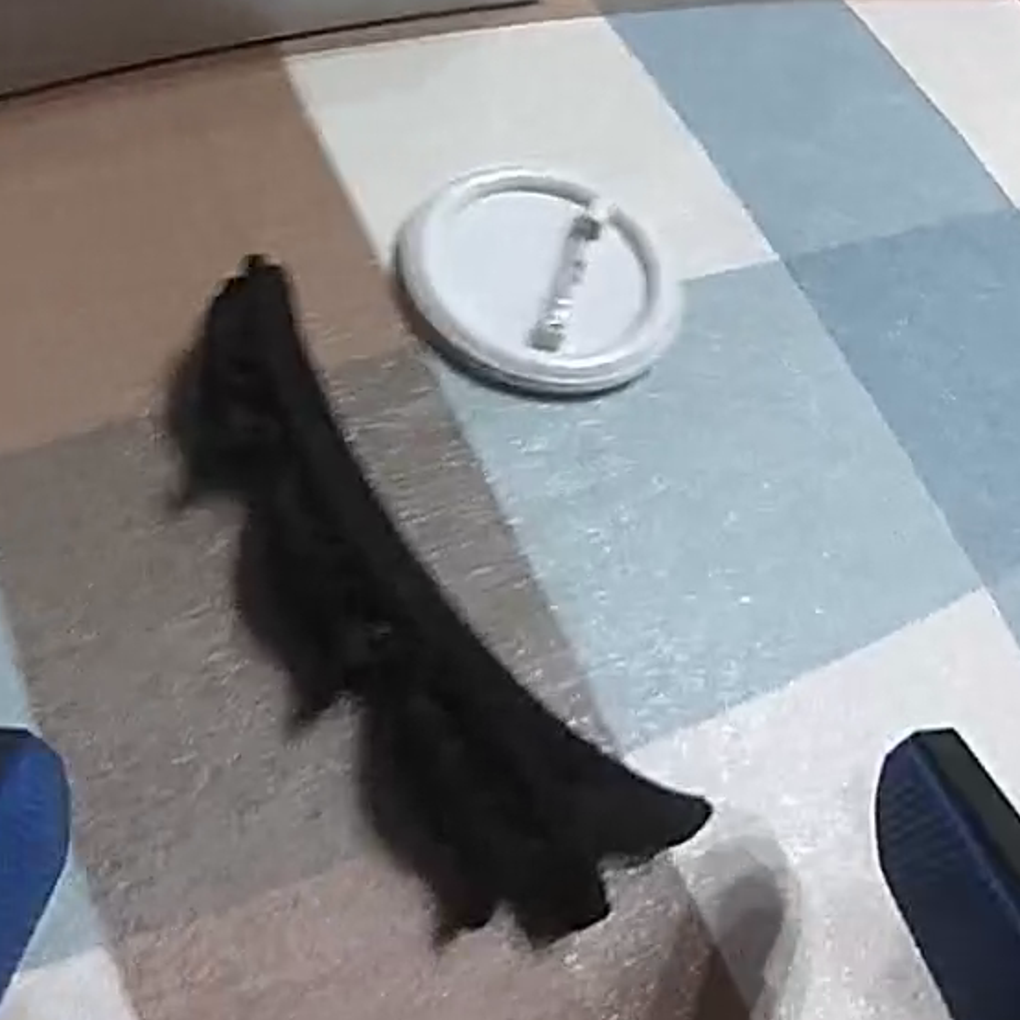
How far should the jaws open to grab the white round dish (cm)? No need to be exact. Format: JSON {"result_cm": 4}
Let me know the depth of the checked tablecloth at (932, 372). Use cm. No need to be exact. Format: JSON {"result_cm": 17}
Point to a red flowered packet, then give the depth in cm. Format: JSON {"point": null, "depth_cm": null}
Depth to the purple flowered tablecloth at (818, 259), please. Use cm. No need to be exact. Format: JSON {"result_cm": null}
